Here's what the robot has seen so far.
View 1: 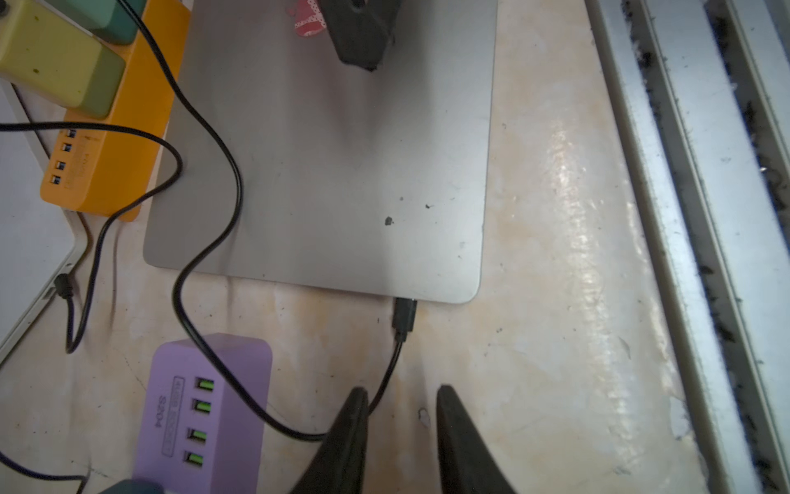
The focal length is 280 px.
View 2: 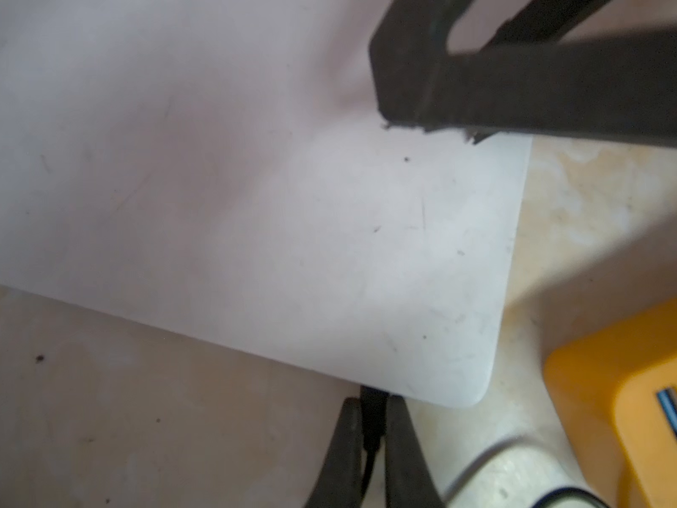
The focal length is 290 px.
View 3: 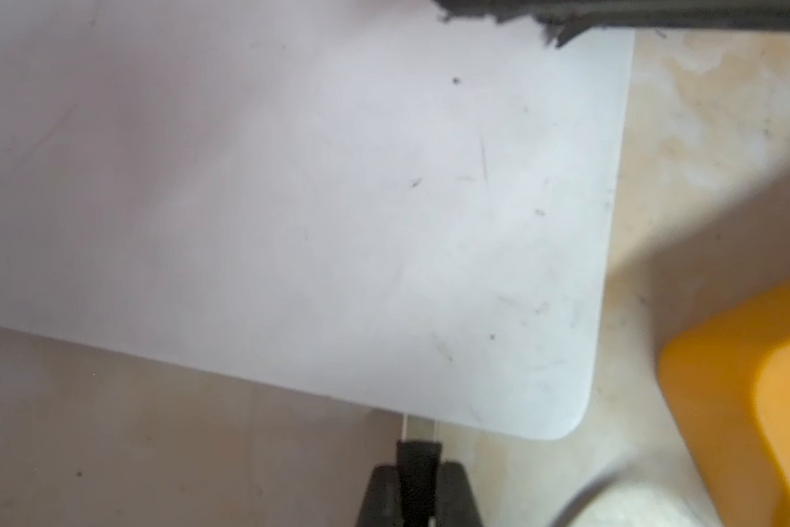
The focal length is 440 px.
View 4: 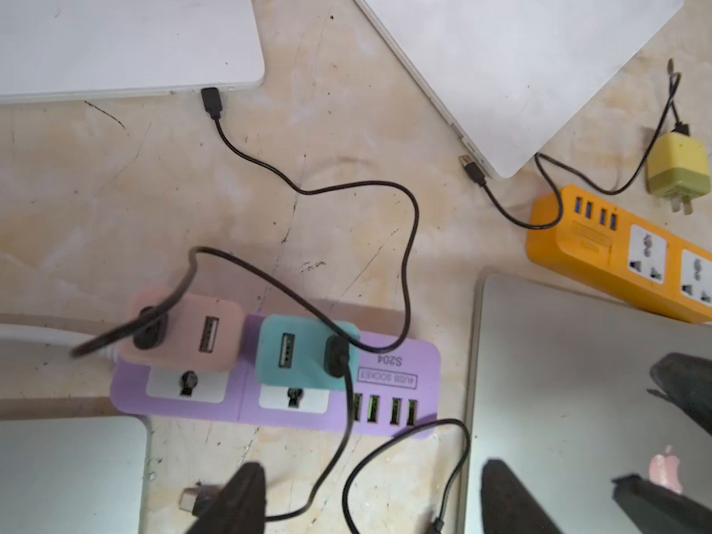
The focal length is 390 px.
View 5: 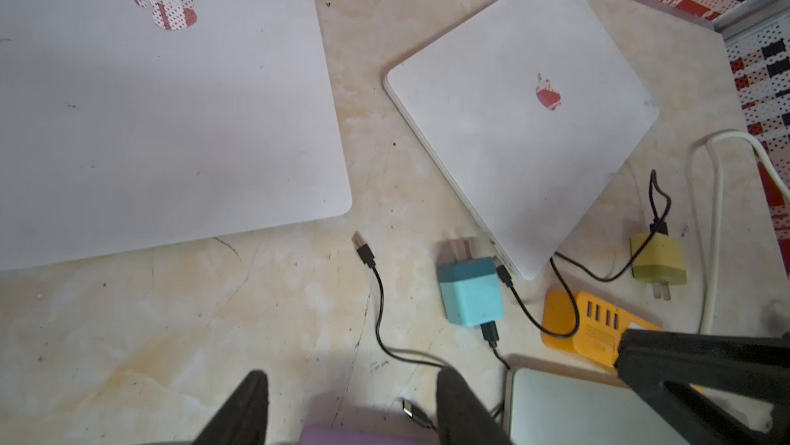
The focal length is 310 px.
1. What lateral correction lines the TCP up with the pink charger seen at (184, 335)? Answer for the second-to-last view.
Left by 0.067m
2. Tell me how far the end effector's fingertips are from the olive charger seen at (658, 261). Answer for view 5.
0.374m
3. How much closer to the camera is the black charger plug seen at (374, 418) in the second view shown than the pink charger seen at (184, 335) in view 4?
0.048m
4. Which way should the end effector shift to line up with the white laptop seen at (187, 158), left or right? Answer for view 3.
Left
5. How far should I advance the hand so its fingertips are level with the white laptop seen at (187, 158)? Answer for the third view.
0.030m
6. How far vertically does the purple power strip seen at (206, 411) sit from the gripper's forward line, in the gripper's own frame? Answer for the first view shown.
Down by 0.039m
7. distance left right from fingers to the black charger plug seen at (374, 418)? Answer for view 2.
Right by 0.001m
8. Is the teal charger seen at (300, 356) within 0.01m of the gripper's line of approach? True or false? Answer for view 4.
False
